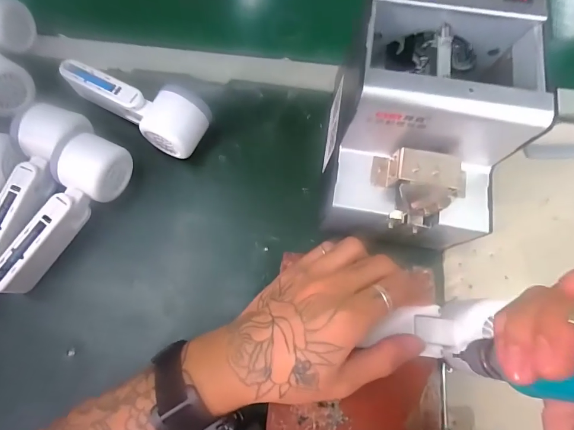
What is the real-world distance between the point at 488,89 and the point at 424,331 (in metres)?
0.18

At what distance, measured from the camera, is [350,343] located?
0.752 ft

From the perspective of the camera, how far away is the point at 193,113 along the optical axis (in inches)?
12.85

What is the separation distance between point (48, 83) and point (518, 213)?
508 mm

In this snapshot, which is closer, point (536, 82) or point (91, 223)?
point (536, 82)

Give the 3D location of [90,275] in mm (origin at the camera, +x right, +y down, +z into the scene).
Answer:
(-190, 58, 315)

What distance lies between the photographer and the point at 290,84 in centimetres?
39.3

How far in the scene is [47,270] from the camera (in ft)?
1.02

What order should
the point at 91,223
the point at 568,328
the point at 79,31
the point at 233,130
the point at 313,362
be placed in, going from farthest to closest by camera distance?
the point at 79,31, the point at 233,130, the point at 91,223, the point at 313,362, the point at 568,328

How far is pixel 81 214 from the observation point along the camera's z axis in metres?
0.32

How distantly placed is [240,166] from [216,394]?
22.7cm

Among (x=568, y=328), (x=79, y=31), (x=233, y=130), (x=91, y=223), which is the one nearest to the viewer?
(x=568, y=328)

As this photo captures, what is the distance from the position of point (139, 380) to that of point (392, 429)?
7.59 inches

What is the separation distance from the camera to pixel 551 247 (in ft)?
1.20

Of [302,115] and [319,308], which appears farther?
[302,115]

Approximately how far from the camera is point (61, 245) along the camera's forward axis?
31.3cm

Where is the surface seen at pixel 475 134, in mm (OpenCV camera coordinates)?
(151, -66, 295)

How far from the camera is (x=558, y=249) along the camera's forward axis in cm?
36.7

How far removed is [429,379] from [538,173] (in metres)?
0.25

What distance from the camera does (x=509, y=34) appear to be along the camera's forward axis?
0.900 feet

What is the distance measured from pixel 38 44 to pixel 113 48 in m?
0.08

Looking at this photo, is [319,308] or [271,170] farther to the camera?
[271,170]

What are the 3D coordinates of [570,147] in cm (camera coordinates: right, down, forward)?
(29.7, -7.2, 39.7)
